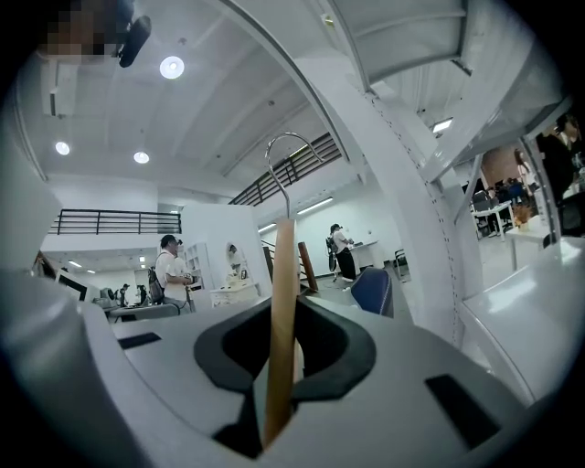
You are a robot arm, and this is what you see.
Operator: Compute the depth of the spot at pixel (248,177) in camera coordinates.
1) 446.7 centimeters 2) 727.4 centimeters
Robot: 2) 727.4 centimeters
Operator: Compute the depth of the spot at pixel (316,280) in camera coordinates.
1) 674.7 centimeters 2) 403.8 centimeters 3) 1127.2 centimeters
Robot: 2) 403.8 centimeters
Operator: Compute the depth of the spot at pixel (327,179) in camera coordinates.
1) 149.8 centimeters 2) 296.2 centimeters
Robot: 2) 296.2 centimeters
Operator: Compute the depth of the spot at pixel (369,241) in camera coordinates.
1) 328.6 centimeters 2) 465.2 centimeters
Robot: 1) 328.6 centimeters
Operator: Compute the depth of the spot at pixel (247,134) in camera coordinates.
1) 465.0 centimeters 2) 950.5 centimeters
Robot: 1) 465.0 centimeters
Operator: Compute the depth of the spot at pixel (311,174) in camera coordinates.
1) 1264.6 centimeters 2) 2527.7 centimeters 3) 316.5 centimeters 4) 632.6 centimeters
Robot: 3) 316.5 centimeters
